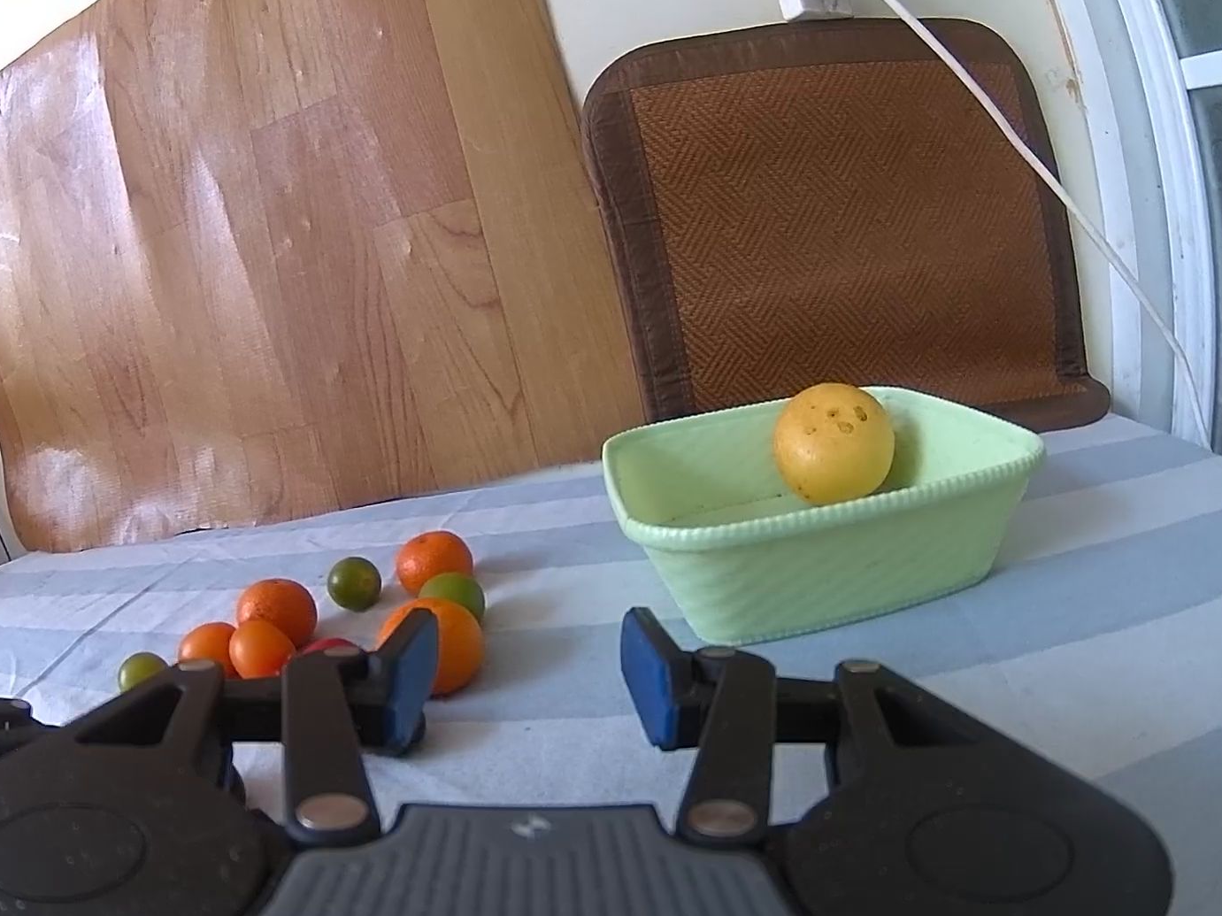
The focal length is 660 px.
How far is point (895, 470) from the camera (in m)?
0.307
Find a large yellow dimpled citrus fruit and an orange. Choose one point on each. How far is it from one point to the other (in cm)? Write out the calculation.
Large yellow dimpled citrus fruit: at (833, 440), depth ≈ 28.7 cm
Orange: at (435, 552), depth ≈ 32.0 cm
Offset in the image plane ≈ 19.7 cm
Depth offset = 32.0 − 28.7 = 3.3 cm
Total distance = √(offset in the image plane² + depth offset²) = √(19.7² + 3.3²) = 20.0 cm
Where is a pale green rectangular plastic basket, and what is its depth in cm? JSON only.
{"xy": [755, 564], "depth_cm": 20.0}
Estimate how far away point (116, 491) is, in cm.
60.9
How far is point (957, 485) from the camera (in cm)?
18.4
